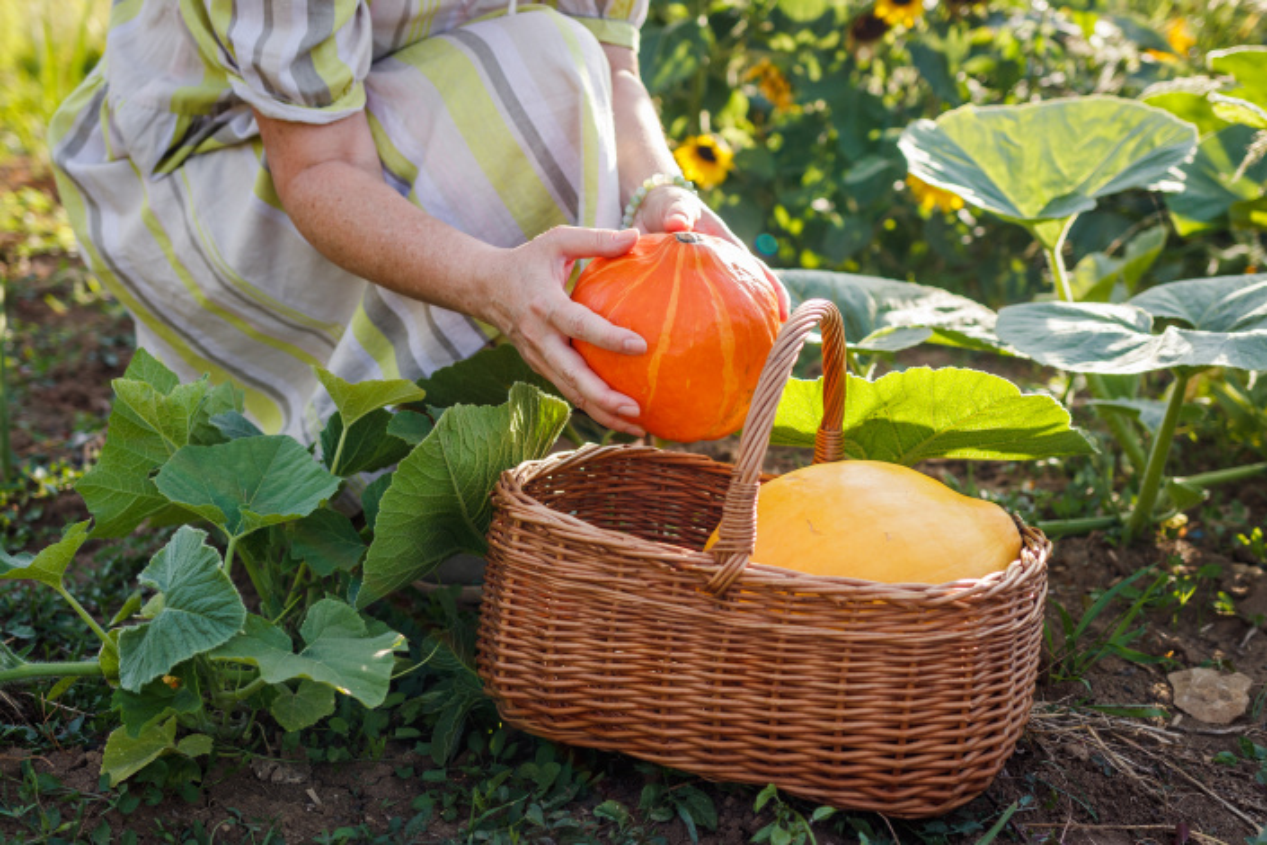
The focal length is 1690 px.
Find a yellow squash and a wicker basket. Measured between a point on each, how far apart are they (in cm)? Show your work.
Yellow squash: pixel (879, 525), depth ≈ 120.8 cm
Wicker basket: pixel (748, 630), depth ≈ 113.6 cm
Difference across the image ≈ 11.9 cm
Depth difference = 120.8 − 113.6 = 7.2 cm
Total distance = √(difference across the image² + depth difference²) = √(11.9² + 7.2²) = 13.9 cm
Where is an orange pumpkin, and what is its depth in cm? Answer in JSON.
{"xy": [683, 331], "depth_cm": 125.2}
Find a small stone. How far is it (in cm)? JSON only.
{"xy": [1212, 694], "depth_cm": 136.0}
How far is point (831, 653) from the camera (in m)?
1.13
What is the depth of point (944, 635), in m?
1.12
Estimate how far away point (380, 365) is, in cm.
146.2
